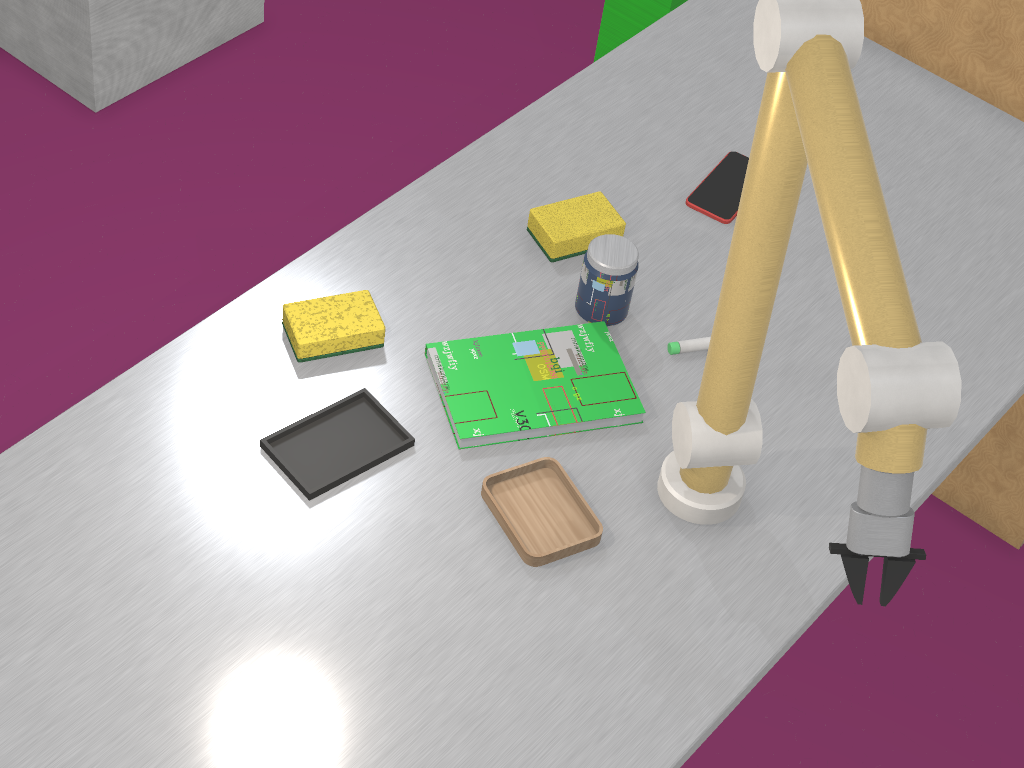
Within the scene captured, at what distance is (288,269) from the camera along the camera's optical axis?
232.0 centimetres

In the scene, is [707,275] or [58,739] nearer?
[58,739]

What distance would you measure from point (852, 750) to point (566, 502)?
3.304 ft

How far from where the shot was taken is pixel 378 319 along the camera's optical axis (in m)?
2.226

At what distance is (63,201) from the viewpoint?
3.532 metres

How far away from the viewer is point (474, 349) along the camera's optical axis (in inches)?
87.88

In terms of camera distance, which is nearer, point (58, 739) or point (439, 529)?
point (58, 739)

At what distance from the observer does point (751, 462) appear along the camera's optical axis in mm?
2052

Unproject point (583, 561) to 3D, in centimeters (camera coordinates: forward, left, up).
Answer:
(204.6, -8.1, -20.2)

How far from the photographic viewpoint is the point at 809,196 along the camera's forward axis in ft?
8.364

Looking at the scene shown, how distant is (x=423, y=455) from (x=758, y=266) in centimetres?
48.9

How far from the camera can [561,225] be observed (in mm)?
2384

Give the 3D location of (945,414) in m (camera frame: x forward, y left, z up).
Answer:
(1.558, -0.376, -0.026)

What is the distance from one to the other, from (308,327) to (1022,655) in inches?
58.59

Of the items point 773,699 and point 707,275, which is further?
point 773,699

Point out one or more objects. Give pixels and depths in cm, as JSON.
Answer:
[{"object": "jar", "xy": [607, 280], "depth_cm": 225.0}, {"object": "phone", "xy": [721, 189], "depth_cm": 252.4}]

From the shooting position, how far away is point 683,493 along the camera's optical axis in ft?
6.850

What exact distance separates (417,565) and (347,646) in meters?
0.136
